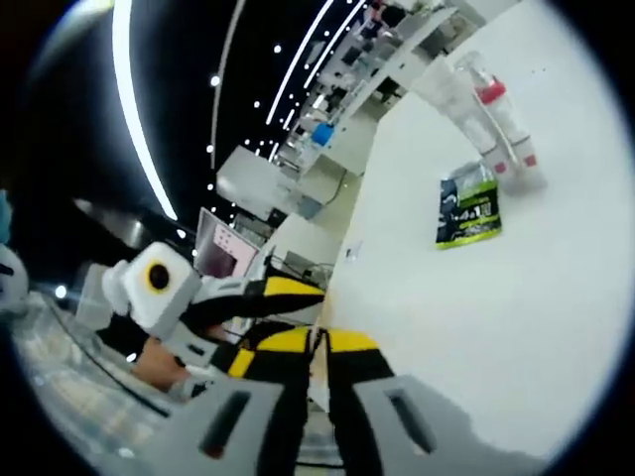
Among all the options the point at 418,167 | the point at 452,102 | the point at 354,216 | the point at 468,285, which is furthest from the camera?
the point at 354,216

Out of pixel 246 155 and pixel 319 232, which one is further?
pixel 246 155

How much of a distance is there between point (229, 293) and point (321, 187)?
3.71 meters

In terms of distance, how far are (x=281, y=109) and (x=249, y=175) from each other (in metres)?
2.14

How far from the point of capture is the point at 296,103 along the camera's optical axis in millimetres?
4771

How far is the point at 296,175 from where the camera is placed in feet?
12.79

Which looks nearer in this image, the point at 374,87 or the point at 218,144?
the point at 374,87

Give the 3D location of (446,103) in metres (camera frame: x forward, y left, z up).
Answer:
(0.163, -0.144, 0.147)

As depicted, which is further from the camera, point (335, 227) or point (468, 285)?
point (335, 227)

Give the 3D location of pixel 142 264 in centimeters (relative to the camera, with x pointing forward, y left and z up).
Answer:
(12.4, 14.3, -2.3)

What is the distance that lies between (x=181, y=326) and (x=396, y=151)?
675 millimetres

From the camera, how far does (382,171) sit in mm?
615

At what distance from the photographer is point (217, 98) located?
7.855ft

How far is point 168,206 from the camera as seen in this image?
2684 mm

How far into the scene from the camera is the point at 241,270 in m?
0.66

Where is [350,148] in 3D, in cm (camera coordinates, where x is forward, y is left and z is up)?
(262.6, -44.7, 119.2)

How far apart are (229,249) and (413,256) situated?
53.4 centimetres

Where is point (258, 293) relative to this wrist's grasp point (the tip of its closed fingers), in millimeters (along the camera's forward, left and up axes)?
(31, 59, 9)

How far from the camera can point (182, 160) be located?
9.710ft

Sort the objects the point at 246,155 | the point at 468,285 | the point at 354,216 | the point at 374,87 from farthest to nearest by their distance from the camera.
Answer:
the point at 246,155 > the point at 374,87 > the point at 354,216 > the point at 468,285

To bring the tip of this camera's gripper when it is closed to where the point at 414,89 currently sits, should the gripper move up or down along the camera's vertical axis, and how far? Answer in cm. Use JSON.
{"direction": "up", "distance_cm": 22.2}

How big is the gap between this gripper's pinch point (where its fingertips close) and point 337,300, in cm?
36.8

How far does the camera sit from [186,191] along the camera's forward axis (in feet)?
12.02

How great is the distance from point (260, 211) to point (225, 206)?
1173 mm

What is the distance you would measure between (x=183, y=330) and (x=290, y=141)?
5300 millimetres

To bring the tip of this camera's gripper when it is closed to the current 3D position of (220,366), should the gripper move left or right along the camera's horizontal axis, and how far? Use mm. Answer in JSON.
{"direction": "left", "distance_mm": 77}

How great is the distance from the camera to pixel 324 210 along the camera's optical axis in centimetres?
396.5
